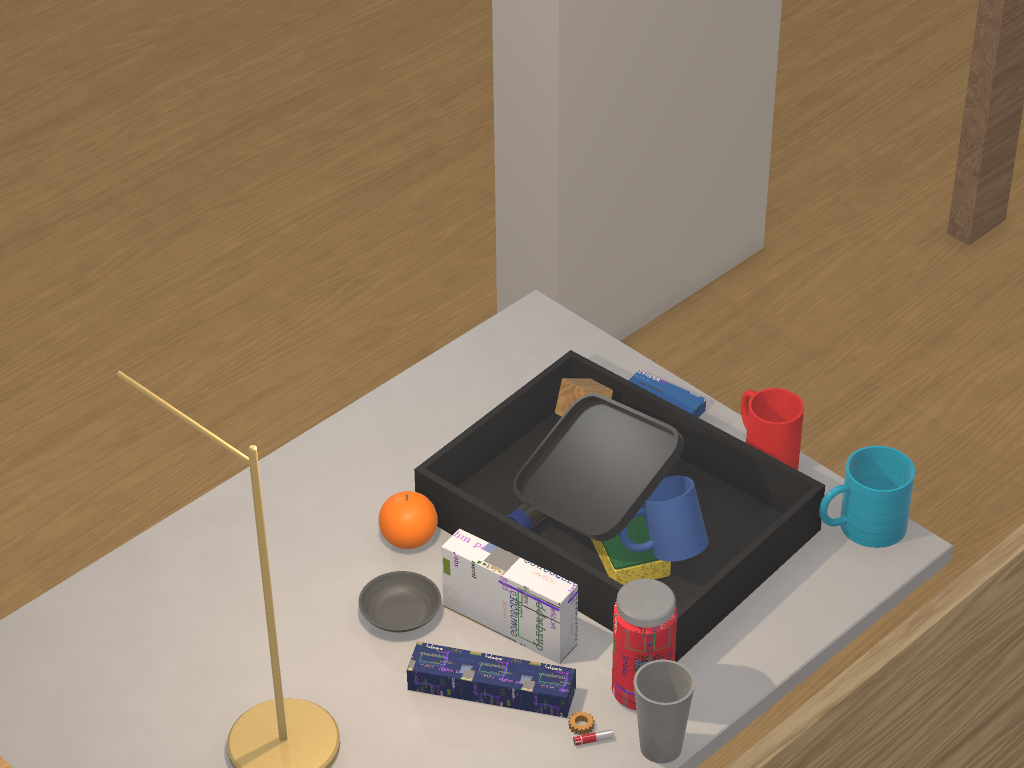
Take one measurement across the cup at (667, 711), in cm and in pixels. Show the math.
Real span ≈ 5.5 cm
Edges: (637, 711), (688, 711)
Span in pixels = 688 - 637 = 51 px
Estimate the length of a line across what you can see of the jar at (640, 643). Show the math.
Real span ≈ 6.9 cm
Edges: (613, 643), (675, 645)
Span in pixels = √((675 - 613)² + (645 - 643)²) = 62 px
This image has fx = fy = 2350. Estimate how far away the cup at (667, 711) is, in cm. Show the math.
Distance = focal length · real span / span in pixels = 2350 · 5.5 / 51 = 253.4 cm
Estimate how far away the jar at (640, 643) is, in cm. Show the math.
Distance = focal length · real span / span in pixels = 2350 · 6.9 / 62 = 261.5 cm
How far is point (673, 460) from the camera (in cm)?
276.0
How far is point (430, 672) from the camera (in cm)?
267.2
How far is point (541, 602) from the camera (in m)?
2.681
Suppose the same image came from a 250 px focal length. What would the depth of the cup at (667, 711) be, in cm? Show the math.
Distance = focal length · real span / span in pixels = 250 · 5.5 / 51 = 27.0 cm
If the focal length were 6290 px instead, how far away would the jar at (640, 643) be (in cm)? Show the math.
Distance = focal length · real span / span in pixels = 6290 · 6.9 / 62 = 700.0 cm
